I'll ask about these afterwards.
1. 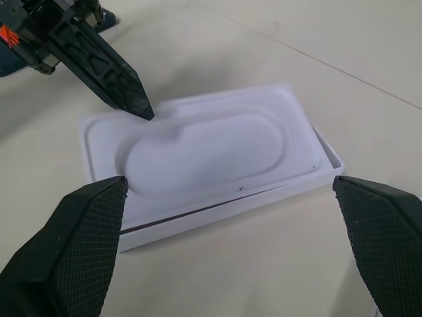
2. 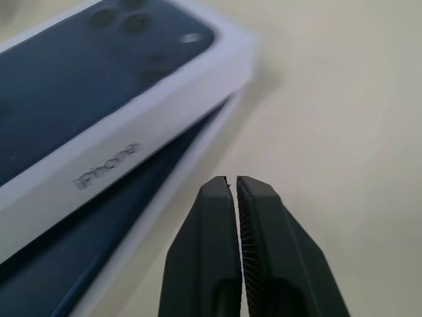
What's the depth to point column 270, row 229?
6.6 centimeters
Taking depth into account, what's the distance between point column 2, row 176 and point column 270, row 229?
9.4 centimeters
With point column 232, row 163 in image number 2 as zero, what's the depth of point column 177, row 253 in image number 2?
-9.2 centimeters
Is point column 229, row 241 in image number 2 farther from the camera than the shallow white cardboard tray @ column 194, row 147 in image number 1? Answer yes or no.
No
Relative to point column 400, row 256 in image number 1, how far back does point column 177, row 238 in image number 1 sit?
12.1 centimeters
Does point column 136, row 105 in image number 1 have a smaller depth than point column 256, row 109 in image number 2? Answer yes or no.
No
